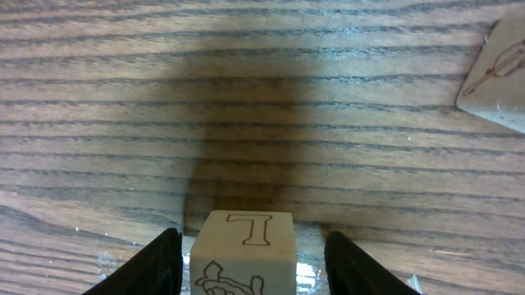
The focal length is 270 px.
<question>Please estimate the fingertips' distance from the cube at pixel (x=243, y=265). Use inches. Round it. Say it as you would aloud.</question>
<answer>one inch</answer>
